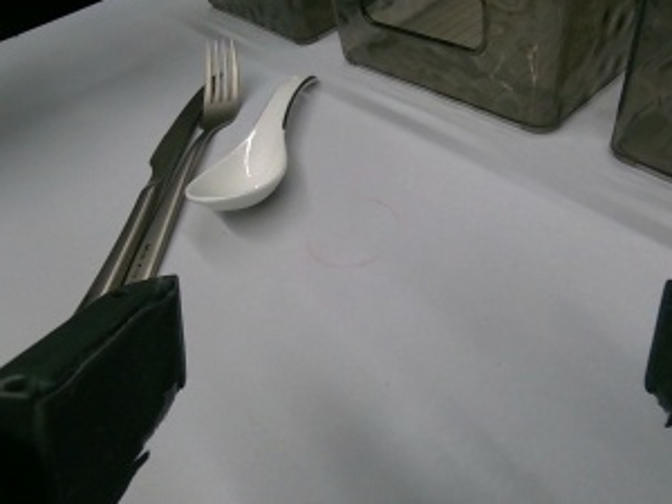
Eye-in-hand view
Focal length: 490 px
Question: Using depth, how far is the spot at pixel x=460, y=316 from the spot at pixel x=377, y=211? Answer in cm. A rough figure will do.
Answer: My estimate is 6 cm.

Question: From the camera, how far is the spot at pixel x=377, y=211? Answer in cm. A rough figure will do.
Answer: Roughly 21 cm from the viewpoint.

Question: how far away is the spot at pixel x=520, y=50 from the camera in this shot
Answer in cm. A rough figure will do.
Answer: Approximately 20 cm.

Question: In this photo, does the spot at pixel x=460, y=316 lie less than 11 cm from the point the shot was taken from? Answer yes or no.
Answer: No.

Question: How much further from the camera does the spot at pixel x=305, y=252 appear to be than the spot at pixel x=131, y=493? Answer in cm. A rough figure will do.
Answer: Just about 5 cm.

